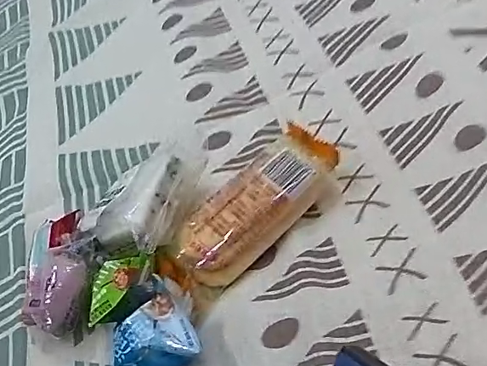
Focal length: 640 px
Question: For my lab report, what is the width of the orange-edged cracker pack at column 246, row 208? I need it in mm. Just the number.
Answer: 39

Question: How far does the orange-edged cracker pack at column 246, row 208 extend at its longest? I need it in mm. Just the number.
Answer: 94

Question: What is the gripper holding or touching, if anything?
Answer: No gripper can be clearly seen holding or touching anything.

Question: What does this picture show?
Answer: Several small wrapped items in plastic packaging lie together on a patterned cloth.

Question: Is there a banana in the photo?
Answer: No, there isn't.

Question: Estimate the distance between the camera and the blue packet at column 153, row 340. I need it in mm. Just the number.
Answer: 273

